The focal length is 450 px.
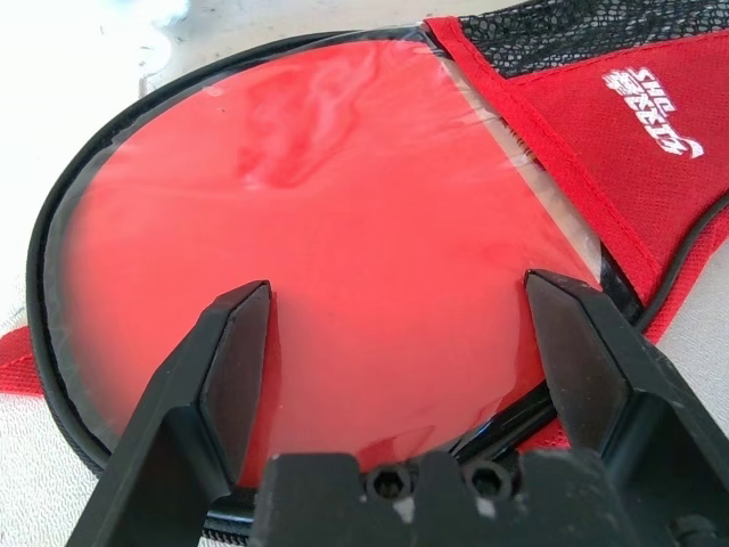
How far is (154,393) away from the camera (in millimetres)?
78

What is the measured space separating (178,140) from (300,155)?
0.05m

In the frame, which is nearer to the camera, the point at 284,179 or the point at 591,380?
the point at 591,380

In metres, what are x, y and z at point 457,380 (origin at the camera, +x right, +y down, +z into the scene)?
(0.024, 0.027, 0.119)

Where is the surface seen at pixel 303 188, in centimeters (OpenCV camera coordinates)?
(-2.1, -3.0, 15.3)

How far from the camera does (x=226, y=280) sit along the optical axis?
0.448 ft

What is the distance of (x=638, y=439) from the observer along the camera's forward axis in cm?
7.7

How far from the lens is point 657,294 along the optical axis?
0.431ft

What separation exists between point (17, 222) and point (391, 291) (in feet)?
0.46

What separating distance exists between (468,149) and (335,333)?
84mm

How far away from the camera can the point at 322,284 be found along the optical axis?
13.5 cm

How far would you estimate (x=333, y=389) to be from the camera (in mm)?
119

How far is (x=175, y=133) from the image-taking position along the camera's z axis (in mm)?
167

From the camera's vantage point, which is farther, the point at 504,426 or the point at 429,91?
the point at 429,91

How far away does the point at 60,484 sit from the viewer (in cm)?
12.2

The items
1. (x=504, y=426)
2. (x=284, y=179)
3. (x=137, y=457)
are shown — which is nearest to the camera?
(x=137, y=457)

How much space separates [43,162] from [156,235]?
0.08m

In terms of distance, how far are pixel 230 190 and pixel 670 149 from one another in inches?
6.12

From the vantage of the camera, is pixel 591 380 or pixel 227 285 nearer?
pixel 591 380

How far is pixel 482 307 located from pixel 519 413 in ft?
0.10

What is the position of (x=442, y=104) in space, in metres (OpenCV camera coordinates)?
(0.029, -0.066, 0.172)

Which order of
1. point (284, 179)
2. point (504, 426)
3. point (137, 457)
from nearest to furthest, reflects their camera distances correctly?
point (137, 457)
point (504, 426)
point (284, 179)

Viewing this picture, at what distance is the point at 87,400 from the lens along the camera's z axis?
120 mm
